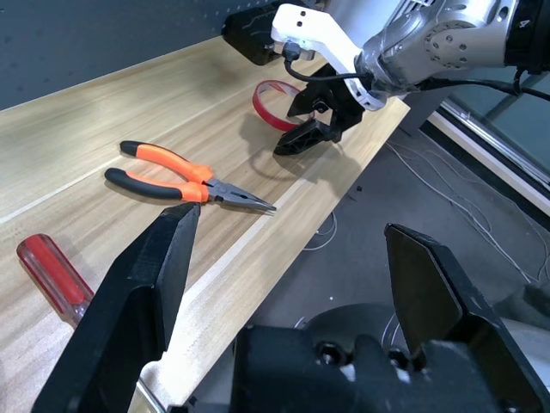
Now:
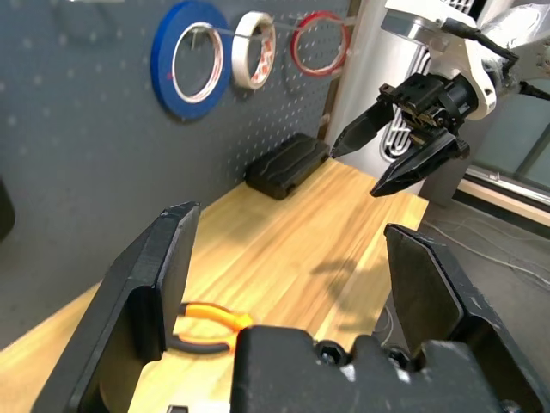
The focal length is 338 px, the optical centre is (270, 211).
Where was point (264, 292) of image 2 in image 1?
[227, 151]
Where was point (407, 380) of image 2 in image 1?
on the gripper
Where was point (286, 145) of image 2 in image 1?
[276, 7]
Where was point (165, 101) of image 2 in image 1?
out of view
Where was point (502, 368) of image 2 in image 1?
on the gripper
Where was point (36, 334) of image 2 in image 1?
out of view
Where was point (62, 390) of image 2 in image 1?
on the gripper
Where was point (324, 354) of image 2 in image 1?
on the gripper
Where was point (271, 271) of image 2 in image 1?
[238, 133]
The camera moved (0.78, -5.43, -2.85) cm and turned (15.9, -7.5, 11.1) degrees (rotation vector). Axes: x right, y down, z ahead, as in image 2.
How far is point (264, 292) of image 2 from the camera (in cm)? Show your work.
In image 1: (227, 151)
Lens distortion: small
With the camera's turn undone = (227, 151) rotated by (-15.9, 7.5, -11.1) degrees = (270, 250)
Parallax in y = 250 - 292 = -42 px
Pixels from centre = 250 - 211 = 39 px
Depth = (focal length * move down - pixels from centre * move ahead) / parallax = (338 * (-5.43) - 39 * (-2.85)) / (-42) = (-1835.34 - (-111.15)) / (-42) = -1724.19 / (-42) = 41.1 cm
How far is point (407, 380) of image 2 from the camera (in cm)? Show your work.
In image 1: it moves with the camera, so can't triangulate
Estimated depth ~ 5.8 cm
